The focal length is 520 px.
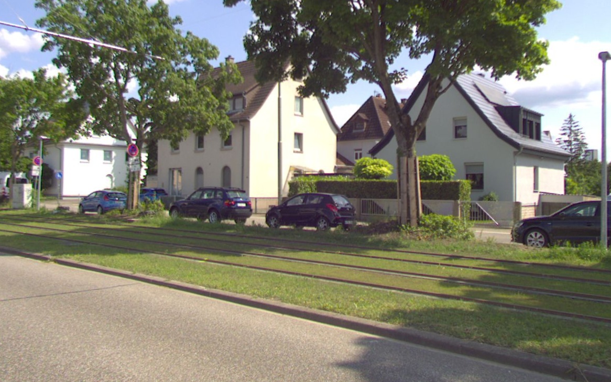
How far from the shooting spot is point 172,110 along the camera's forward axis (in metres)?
29.6

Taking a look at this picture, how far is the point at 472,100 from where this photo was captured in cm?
2911

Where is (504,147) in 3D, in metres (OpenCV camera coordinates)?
(10.80, -2.29, 28.17)

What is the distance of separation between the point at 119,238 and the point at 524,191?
72.6 feet

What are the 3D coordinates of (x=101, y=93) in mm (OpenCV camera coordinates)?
(-10324, -4852, 26413)

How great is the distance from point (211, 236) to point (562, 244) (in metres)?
10.7

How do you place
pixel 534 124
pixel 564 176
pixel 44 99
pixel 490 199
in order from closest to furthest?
1. pixel 490 199
2. pixel 534 124
3. pixel 564 176
4. pixel 44 99

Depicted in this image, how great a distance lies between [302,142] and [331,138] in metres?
3.93

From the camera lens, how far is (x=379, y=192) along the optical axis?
87.7 feet

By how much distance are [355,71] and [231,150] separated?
62.7 ft

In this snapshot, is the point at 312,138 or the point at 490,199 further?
the point at 312,138

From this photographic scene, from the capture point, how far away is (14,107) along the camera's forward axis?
3939 cm

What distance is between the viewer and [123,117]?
88.0 feet

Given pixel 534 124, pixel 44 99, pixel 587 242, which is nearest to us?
pixel 587 242

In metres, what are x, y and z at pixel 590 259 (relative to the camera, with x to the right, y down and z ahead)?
(6.28, 1.46, 11.57)

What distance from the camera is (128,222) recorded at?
24025 mm

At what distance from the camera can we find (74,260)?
35.6 feet

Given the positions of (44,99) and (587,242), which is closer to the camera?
(587,242)

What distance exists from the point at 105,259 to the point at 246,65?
120ft

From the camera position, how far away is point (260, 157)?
128ft

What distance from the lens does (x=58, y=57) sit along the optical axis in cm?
2646

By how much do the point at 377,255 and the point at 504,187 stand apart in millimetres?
18010

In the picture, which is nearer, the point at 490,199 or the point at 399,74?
the point at 399,74
